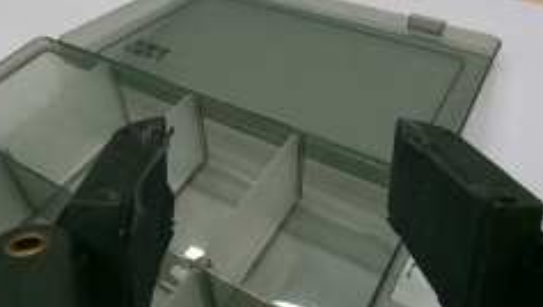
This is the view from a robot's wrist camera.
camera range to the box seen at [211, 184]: 22.4 centimeters
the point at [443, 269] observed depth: 8.7 centimeters
